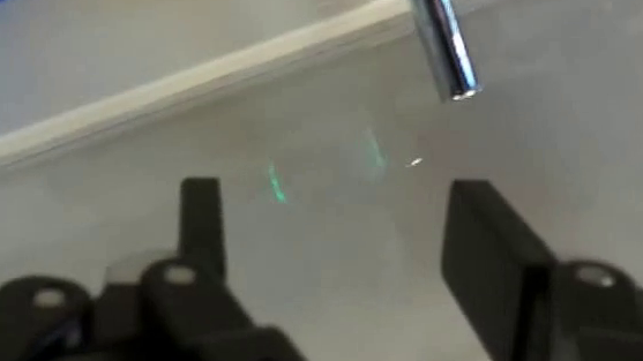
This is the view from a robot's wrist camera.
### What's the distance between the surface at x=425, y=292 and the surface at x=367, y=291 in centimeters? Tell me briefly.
It's about 1.6 cm.

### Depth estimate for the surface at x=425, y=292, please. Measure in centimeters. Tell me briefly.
About 24.1 cm from the camera.

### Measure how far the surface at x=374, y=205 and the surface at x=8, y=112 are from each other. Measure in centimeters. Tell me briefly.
Straight line: 10.8 cm.

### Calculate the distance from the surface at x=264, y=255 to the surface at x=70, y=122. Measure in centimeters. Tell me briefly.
Around 6.7 cm.

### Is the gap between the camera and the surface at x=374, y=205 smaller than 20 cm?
no

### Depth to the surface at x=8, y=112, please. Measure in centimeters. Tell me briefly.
Looks like 23.2 cm.

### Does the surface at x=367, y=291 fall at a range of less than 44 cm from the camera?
yes

